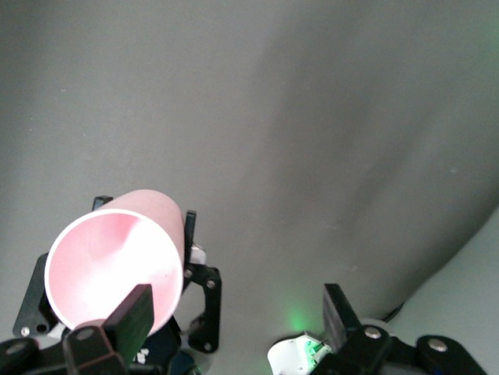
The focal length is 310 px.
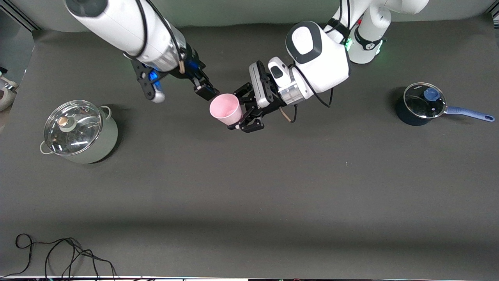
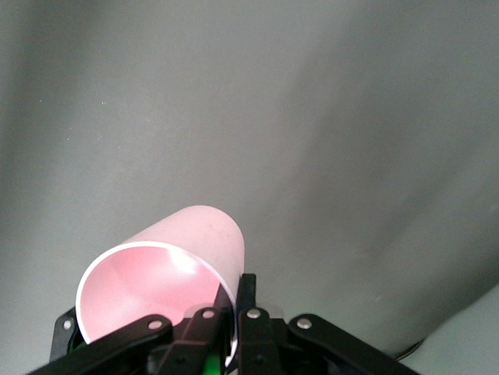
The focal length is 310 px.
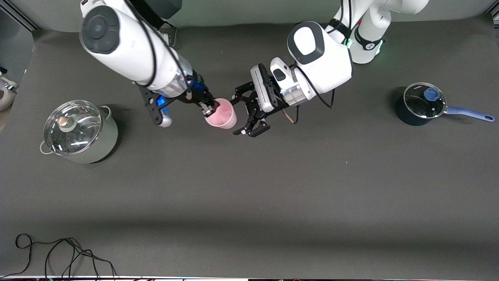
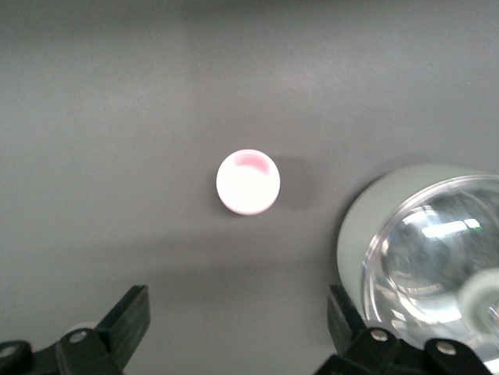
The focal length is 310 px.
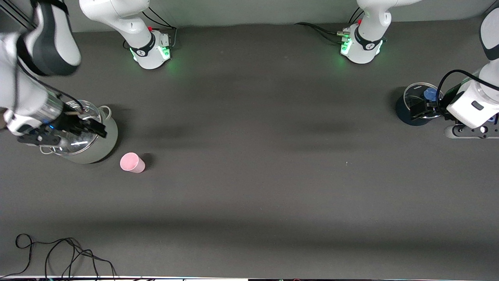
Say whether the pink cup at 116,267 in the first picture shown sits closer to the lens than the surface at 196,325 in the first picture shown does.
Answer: Yes.
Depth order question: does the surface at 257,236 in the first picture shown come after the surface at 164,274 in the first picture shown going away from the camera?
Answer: Yes.
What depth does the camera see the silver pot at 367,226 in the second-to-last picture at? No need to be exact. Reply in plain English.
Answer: Roughly 36 centimetres.
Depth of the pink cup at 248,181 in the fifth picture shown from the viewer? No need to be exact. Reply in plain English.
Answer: Maybe 44 centimetres.
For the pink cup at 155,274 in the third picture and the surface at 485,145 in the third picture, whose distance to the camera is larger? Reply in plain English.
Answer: It would be the surface at 485,145 in the third picture.
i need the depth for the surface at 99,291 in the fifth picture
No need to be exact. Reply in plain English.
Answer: 49 centimetres or so.
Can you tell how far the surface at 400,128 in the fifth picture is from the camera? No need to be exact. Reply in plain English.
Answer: 43 centimetres from the camera.
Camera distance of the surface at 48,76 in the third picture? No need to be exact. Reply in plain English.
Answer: It's roughly 51 centimetres from the lens.
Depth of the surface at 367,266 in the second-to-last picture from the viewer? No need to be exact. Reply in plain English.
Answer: The surface at 367,266 in the second-to-last picture sits about 34 centimetres away.
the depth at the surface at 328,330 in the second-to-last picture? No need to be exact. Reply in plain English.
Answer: It's roughly 48 centimetres from the lens.
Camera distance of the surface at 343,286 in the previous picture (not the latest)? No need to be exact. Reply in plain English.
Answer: 46 centimetres, roughly.
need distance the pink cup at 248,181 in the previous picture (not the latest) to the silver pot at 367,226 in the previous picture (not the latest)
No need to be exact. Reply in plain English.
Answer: They're about 17 centimetres apart.
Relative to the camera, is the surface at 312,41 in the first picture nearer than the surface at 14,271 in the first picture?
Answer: Yes.
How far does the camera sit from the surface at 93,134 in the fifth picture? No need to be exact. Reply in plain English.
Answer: About 46 centimetres.
